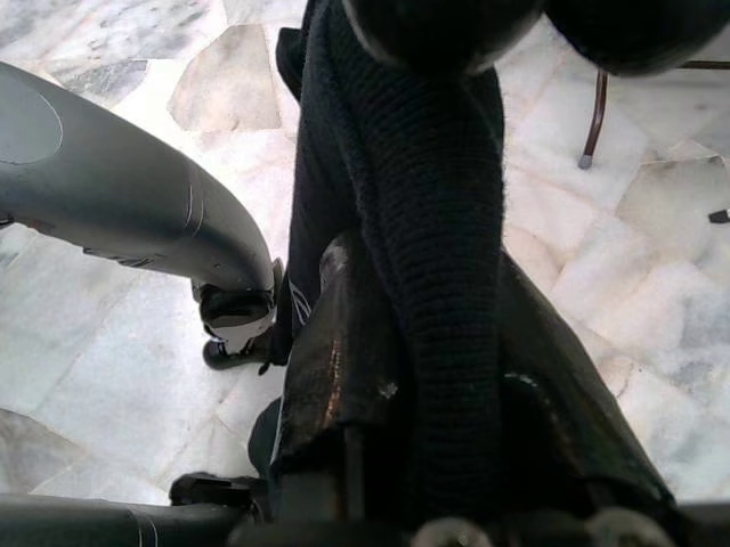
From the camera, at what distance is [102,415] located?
81.0cm

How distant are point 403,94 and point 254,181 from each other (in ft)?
3.138

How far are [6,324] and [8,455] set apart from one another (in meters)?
0.242

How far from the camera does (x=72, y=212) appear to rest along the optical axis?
278 mm

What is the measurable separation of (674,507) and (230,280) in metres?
0.413

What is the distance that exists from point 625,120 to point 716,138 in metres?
0.222

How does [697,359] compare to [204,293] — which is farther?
[697,359]

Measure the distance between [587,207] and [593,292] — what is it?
0.647ft

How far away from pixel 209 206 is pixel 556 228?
81.6 centimetres

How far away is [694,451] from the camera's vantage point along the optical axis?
82.3 centimetres

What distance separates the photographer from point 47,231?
0.281 meters

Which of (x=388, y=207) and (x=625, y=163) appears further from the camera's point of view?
(x=625, y=163)

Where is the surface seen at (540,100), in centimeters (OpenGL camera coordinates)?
(42.7, 40.3, -110.8)

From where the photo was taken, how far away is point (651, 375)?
87.1 cm

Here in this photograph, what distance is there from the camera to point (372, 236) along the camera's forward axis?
64mm

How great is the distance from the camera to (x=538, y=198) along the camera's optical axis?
1.003m

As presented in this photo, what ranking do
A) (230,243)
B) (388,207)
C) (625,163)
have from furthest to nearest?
(625,163)
(230,243)
(388,207)

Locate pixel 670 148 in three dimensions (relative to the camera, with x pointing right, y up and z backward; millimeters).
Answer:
(723, 279, -1075)

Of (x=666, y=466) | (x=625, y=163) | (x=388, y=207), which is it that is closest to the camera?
(x=388, y=207)

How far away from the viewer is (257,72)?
1.090 meters

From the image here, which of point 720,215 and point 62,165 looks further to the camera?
point 720,215

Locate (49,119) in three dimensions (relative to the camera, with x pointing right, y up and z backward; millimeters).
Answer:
(-182, 85, -264)

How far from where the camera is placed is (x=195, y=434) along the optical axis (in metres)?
0.799
